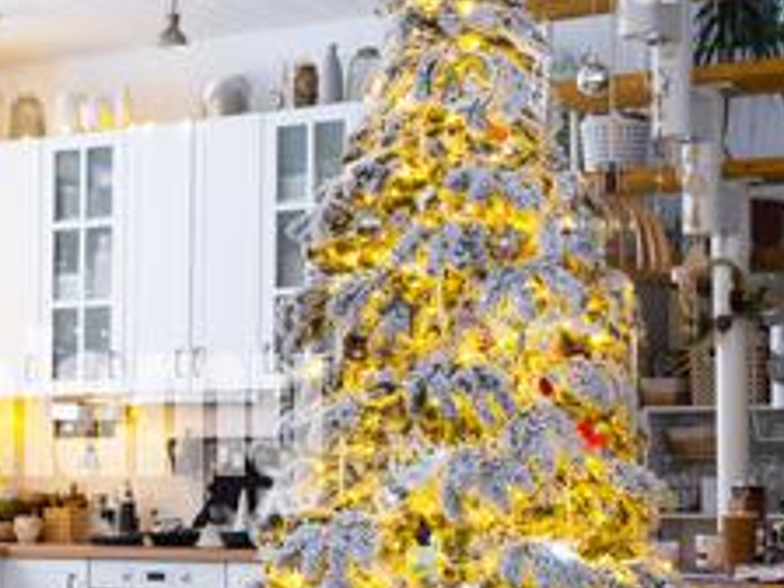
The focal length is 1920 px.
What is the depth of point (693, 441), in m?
6.50
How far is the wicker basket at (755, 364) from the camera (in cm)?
631.4
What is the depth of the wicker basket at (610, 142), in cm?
576.6
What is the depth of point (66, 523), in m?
7.53
